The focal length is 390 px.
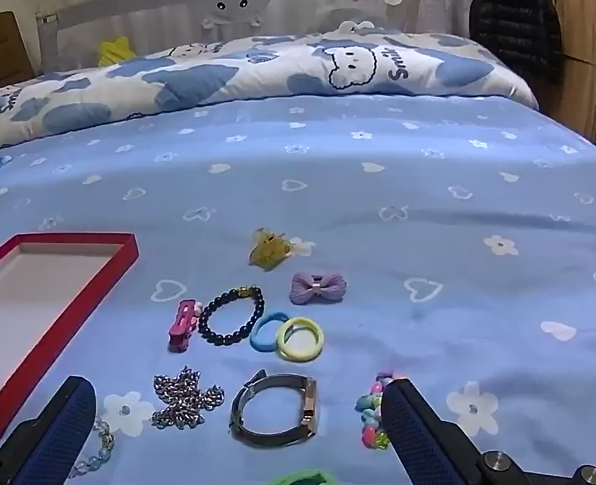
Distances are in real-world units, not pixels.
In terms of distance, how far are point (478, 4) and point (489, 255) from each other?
7.276 feet

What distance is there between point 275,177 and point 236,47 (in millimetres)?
893

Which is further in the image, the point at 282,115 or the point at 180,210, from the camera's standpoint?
the point at 282,115

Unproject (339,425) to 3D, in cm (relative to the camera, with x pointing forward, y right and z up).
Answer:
(23.4, 3.1, -11.9)

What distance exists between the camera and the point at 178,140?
2.530ft

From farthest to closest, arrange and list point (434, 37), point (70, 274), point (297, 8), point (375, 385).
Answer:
point (297, 8) → point (434, 37) → point (70, 274) → point (375, 385)

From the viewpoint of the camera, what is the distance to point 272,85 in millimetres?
1024

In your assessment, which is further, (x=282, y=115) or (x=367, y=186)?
(x=282, y=115)

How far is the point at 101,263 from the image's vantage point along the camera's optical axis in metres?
0.410

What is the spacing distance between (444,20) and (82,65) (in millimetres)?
1720

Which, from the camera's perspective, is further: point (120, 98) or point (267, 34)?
point (267, 34)

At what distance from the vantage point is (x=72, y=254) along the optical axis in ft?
1.414

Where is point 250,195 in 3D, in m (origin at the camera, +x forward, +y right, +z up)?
(0.532, -0.066, 0.065)

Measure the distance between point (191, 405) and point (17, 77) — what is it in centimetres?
183.3

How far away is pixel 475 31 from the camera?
6.305 ft

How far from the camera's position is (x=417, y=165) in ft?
2.012

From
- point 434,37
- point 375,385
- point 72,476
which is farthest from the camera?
point 434,37

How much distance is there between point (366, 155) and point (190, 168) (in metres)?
0.301

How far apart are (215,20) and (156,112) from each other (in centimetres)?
77.9

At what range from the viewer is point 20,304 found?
1.124ft

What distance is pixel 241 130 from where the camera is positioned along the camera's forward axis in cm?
79.3

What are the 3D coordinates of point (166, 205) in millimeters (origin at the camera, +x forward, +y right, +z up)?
(522, -184, 55)

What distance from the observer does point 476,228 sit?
44.7 cm
